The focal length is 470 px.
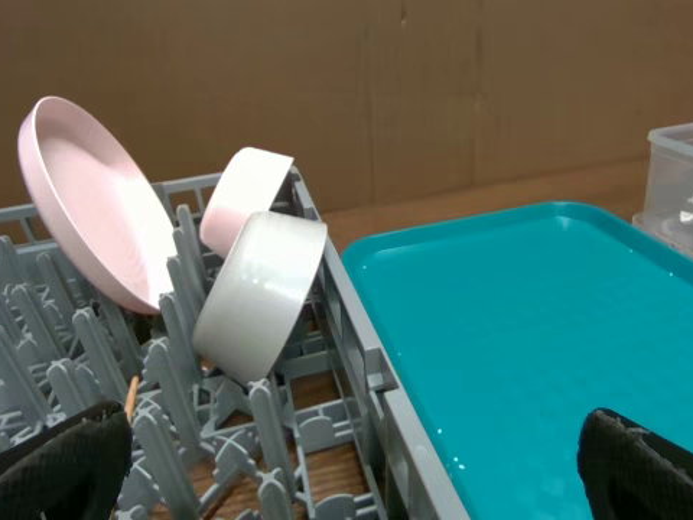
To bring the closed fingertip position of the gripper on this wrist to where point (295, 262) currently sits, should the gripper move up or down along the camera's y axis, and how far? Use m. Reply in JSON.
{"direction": "up", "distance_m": 0.033}

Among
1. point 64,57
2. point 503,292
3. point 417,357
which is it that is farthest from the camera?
point 64,57

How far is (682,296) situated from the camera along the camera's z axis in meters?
0.390

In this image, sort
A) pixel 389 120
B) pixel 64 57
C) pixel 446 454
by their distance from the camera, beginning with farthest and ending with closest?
pixel 389 120, pixel 64 57, pixel 446 454

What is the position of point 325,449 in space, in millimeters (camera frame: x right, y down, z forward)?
(-13, 119, 294)

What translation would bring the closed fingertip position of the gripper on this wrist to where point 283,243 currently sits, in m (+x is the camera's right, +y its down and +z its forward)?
(-0.037, -0.044, 0.173)

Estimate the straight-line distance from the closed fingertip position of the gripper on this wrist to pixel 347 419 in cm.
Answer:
21.8

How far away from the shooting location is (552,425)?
0.952ft

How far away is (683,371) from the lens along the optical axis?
12.49 inches

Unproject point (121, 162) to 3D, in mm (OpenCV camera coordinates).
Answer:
(-206, -90, 434)

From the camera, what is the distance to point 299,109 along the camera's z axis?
21.97 inches

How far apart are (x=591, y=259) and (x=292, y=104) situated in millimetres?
369

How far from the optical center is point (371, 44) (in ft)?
1.771

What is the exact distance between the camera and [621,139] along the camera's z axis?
679 millimetres

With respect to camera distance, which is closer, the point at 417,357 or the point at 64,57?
the point at 417,357

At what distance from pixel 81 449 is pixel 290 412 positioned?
23.4 centimetres

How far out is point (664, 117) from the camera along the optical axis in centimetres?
67.8

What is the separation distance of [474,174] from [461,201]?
0.060 m

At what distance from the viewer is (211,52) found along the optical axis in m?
0.512

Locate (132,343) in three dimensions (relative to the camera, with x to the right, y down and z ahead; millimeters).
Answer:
(-167, 65, 369)

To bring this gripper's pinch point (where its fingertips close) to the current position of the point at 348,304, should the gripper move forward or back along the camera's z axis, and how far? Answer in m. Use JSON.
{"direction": "forward", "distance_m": 0.162}

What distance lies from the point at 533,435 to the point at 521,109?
47.2 cm

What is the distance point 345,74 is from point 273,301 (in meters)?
0.382

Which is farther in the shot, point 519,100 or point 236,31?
point 519,100

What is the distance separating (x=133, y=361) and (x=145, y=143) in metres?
0.282

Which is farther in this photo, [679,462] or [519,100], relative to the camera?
[519,100]

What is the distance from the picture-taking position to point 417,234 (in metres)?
0.518
